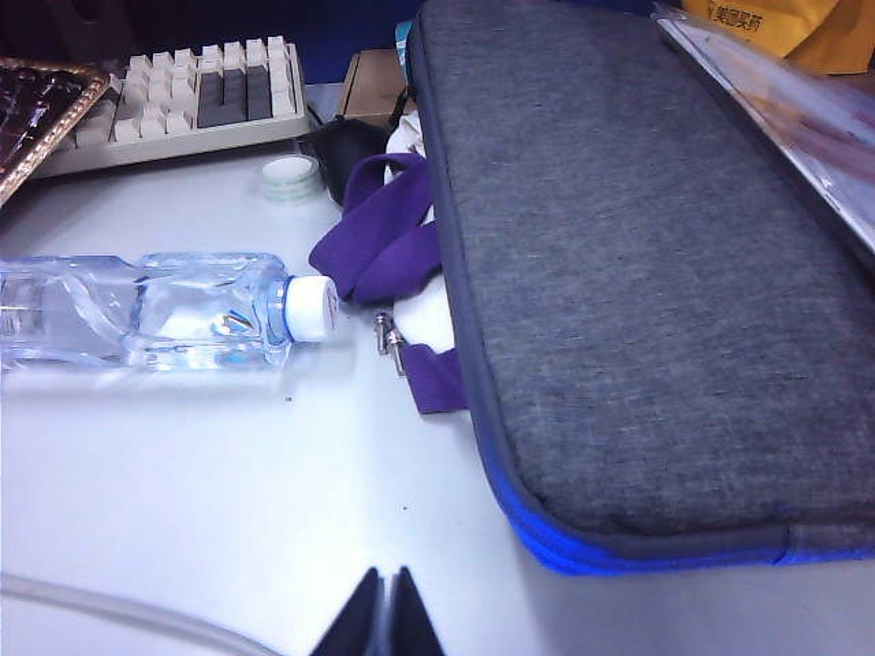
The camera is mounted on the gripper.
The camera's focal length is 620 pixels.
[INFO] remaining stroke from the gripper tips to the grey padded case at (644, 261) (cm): 16.7
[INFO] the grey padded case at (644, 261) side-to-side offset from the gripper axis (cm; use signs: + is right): 8.6
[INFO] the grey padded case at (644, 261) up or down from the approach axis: down
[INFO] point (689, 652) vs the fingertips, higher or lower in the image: lower
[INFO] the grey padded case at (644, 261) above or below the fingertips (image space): above
